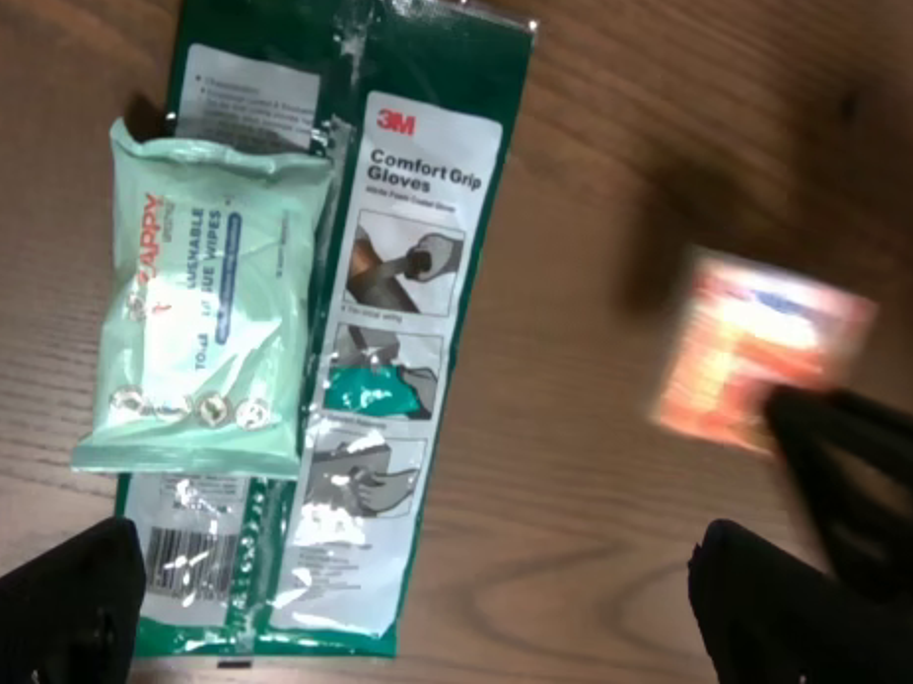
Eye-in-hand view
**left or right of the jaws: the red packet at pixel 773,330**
Right.

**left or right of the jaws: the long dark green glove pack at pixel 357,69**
Left.

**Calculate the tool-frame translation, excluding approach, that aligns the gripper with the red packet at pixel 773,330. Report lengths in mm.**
Right 136 mm, down 34 mm.

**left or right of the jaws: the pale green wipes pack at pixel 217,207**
Left.

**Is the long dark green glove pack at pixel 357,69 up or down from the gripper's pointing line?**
Up.

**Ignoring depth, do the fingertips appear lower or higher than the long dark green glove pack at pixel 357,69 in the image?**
Lower.

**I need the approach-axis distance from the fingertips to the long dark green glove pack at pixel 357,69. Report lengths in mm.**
199 mm.

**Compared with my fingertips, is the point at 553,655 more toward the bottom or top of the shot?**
Bottom.

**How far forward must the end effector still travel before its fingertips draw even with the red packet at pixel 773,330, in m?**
0.146 m.

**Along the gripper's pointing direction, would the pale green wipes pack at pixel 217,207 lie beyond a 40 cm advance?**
No.

